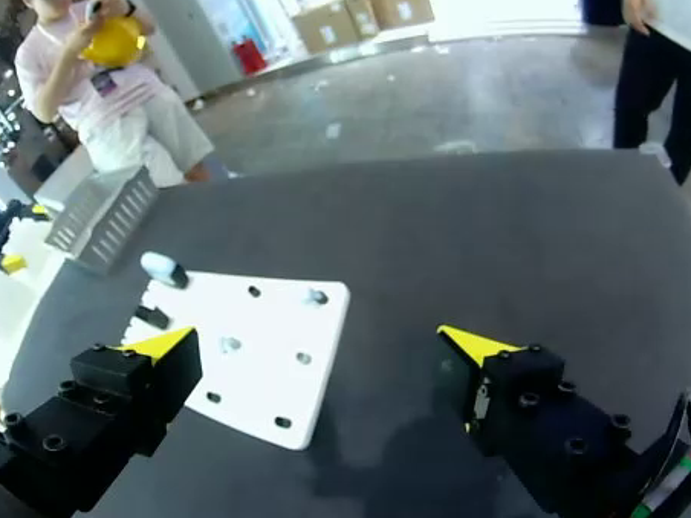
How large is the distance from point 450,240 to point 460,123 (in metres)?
1.499

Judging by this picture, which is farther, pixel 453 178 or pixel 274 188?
pixel 274 188

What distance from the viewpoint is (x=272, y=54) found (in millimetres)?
3070

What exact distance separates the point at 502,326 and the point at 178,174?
43.18 inches

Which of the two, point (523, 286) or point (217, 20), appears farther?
point (217, 20)

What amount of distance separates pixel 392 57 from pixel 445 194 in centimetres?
258.3

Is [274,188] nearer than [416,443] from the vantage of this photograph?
No

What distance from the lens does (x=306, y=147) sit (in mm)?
1888

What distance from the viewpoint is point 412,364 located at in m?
0.248

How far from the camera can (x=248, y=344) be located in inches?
12.01

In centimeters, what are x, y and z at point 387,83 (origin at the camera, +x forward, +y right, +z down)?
(204.6, 31.2, -123.8)

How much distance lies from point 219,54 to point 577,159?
370.4 cm

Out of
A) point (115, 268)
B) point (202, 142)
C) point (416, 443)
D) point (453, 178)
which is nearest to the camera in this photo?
point (416, 443)

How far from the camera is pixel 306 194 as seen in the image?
0.412 metres

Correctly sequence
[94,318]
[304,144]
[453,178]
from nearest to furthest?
[453,178] < [94,318] < [304,144]

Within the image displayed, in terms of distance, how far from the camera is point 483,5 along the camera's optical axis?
6.949ft

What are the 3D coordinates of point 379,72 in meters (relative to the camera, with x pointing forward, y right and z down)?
(2.207, 0.283, -1.437)

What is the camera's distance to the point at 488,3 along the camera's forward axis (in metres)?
2.118

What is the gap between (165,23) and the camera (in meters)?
2.451

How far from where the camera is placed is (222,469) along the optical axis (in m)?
0.236

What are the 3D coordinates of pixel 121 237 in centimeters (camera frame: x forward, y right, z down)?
(50.5, -42.1, -2.9)

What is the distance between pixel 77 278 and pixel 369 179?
0.636m

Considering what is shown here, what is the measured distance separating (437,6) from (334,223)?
3.119 m
